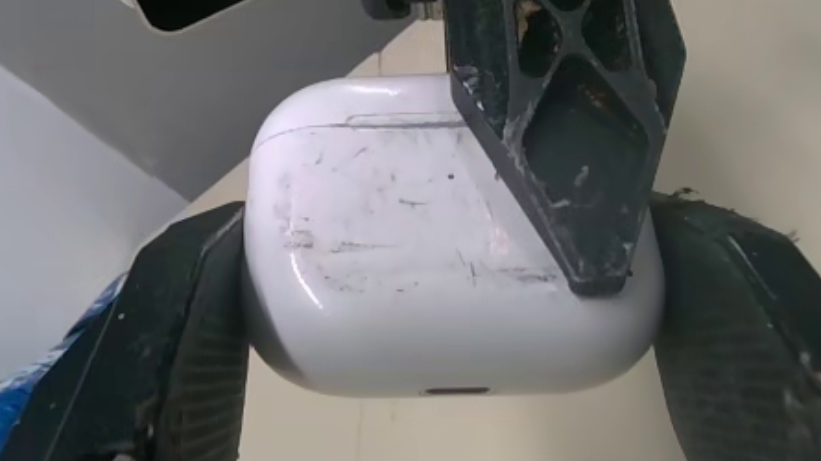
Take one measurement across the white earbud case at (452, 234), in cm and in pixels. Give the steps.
Physical span ≈ 4.0 cm
Opposite edges: (448, 77), (456, 389)
Apparent span = √((456 - 448)² + (389 - 77)²) = 312 px
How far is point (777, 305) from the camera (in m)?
0.066
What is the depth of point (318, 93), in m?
0.099
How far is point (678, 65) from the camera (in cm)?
8.2
